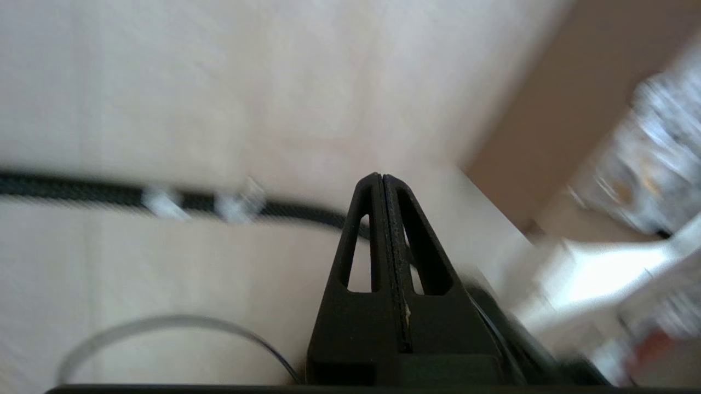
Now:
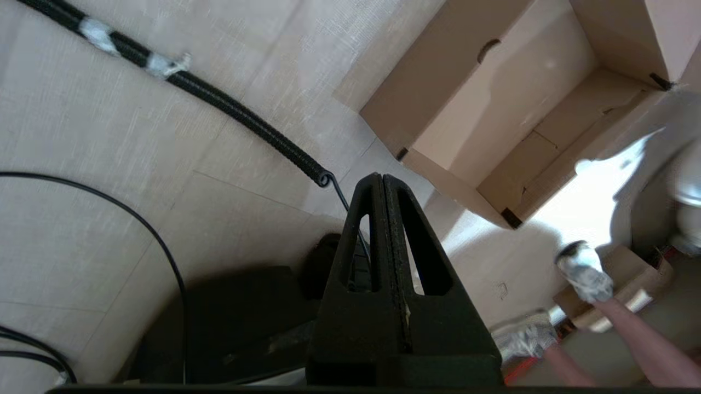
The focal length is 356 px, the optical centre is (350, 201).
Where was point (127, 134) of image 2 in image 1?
[218, 269]
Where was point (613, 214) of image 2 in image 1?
out of view
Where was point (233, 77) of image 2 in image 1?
[306, 183]
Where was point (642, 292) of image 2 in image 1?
out of view
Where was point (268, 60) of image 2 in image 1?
[339, 153]
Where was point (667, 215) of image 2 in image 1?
out of view
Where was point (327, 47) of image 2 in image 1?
[403, 114]
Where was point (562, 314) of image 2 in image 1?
out of view
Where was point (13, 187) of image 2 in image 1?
[137, 339]
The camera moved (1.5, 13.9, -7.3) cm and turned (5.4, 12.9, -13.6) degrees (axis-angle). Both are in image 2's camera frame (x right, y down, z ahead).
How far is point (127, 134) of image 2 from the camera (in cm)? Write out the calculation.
In image 1: (218, 269)
Lens distortion: small
With the camera's turn undone = (218, 269) rotated by (-5.4, -12.9, 13.6) degrees = (94, 267)
Shift in y = 267 - 134 = 133 px
Pixels from centre = 267 - 201 = 66 px
Depth = (focal length * move down - pixels from centre * move ahead) / shift = (356 * 13.9 - 66 * (-7.3)) / 133 = (4948.4 - (-481.8)) / 133 = 5430.2 / 133 = 40.8 cm
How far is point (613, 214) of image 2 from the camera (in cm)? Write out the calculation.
In image 1: out of view, so can't triangulate
Estimated depth: about 93.0 cm
